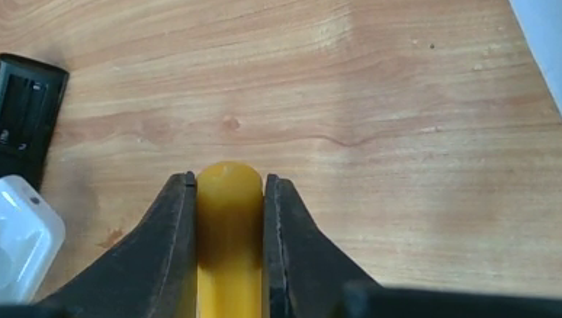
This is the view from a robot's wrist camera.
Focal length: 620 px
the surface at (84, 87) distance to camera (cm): 34
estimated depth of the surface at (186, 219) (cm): 11
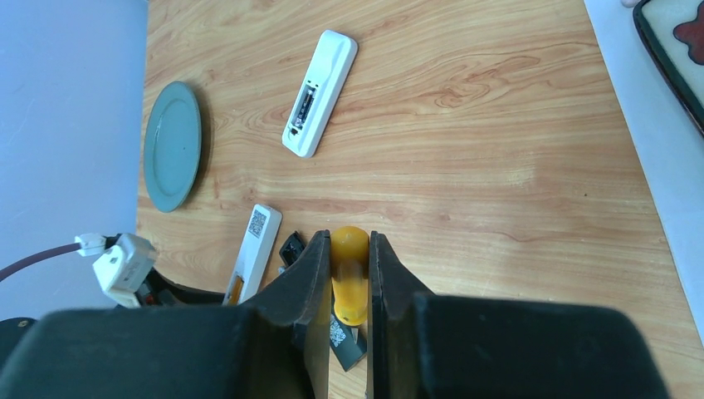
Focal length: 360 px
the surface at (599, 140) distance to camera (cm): 23
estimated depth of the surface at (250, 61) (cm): 49
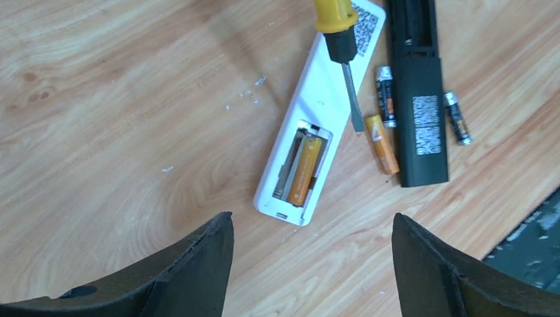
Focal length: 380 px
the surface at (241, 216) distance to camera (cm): 24
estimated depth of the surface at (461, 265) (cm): 9
